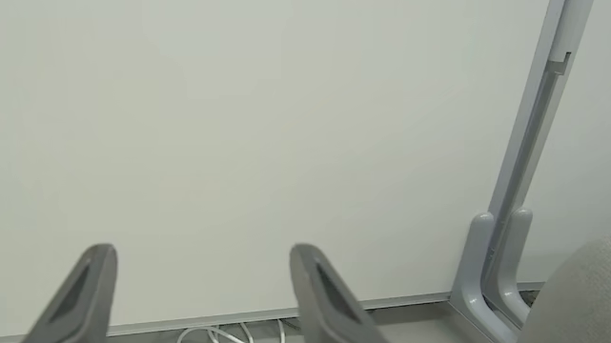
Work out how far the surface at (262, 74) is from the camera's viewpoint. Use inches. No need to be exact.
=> 25 inches
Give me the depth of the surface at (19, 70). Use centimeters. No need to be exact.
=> 52 centimeters
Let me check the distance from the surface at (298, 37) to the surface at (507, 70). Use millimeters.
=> 326 millimeters
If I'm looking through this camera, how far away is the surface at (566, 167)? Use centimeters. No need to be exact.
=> 88 centimeters
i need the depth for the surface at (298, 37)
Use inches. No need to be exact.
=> 25 inches
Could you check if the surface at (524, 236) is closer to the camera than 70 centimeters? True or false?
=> false
